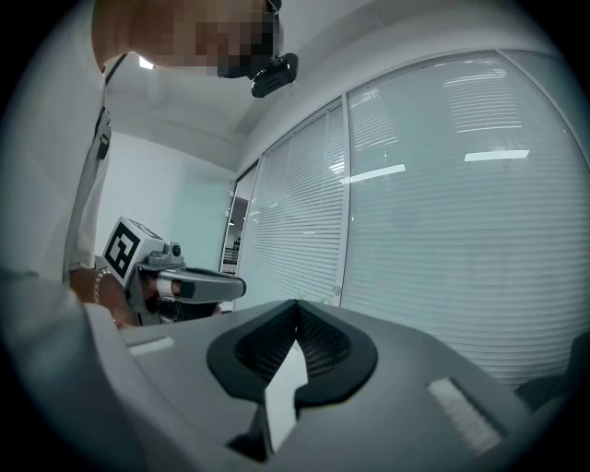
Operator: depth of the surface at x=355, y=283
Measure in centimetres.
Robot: 48 centimetres
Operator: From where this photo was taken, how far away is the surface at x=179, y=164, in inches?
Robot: 65 inches
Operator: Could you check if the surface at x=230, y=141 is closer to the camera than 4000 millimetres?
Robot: Yes
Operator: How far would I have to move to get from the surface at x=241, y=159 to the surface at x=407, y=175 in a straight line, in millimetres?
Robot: 2461 millimetres
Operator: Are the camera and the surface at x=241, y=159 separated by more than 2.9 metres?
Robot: No
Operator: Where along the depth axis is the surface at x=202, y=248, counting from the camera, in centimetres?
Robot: 184 centimetres
